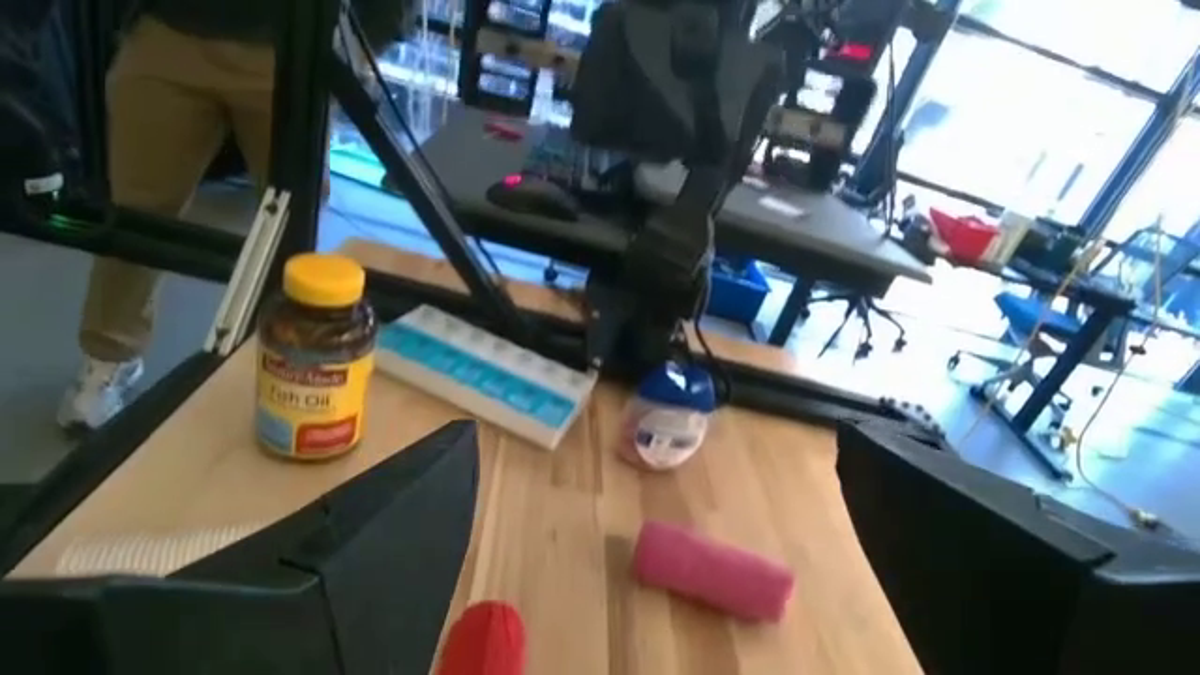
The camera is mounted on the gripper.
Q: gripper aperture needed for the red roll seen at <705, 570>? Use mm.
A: 40
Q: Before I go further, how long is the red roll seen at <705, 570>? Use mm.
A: 106
